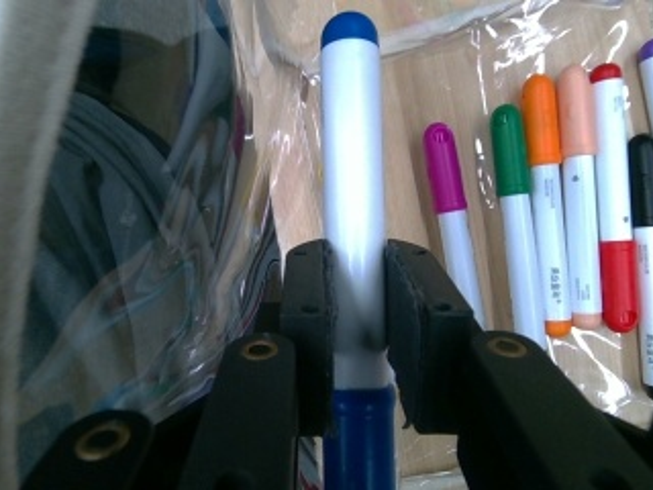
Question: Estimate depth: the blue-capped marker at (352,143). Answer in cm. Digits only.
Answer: 11.7

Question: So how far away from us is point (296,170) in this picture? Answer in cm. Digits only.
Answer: 25.1

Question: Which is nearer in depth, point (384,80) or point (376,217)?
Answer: point (376,217)

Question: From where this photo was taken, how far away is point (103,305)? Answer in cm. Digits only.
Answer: 25.9

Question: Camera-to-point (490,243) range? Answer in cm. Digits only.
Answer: 24.3

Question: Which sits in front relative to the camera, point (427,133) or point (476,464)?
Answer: point (476,464)

